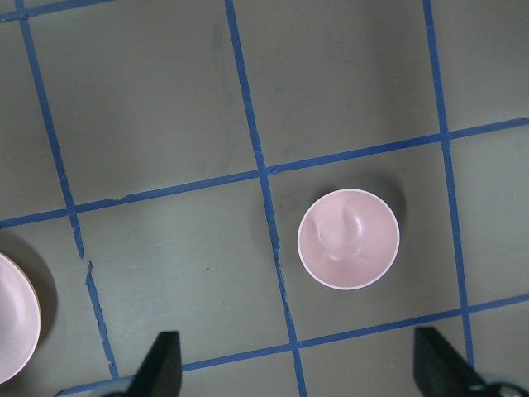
The gripper needs to line up with the small deep pink bowl at (348, 233); what side-to-side move does that take? Use centimeters.
right by 9.0
